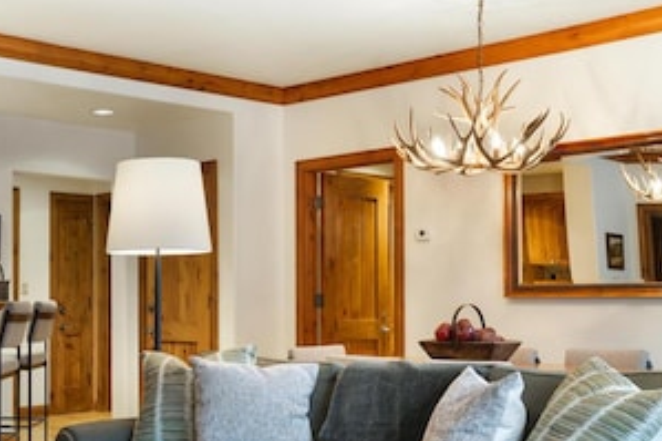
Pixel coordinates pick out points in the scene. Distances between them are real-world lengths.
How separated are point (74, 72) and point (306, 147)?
5.94 feet

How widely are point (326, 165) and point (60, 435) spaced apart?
3560mm

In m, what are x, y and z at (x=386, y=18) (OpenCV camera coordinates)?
(0.28, -1.08, 5.59)

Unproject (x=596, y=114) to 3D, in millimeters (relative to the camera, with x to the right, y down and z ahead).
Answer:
(1423, -564, 5752)

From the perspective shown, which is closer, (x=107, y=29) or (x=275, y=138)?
(x=107, y=29)

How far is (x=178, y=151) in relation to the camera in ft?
24.8

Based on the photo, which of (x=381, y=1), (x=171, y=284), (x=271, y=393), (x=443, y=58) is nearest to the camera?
(x=271, y=393)

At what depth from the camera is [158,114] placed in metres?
7.08

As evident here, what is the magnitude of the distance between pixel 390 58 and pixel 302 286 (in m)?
1.71

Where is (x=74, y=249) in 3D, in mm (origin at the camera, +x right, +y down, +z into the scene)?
(-2255, 245, 8638)

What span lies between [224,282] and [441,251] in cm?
162

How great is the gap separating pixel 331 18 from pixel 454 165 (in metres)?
1.07

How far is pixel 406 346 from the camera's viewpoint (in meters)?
6.56

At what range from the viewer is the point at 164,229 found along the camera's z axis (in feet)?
13.7

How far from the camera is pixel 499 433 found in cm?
299

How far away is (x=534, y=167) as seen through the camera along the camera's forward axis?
236 inches

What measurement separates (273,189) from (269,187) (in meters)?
0.05

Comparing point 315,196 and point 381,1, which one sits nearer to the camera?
point 381,1

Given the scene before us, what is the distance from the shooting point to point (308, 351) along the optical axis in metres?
4.71

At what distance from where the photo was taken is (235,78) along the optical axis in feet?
22.8

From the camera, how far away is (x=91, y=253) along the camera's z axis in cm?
875

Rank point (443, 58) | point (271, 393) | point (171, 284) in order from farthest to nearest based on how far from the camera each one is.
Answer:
point (171, 284) > point (443, 58) > point (271, 393)
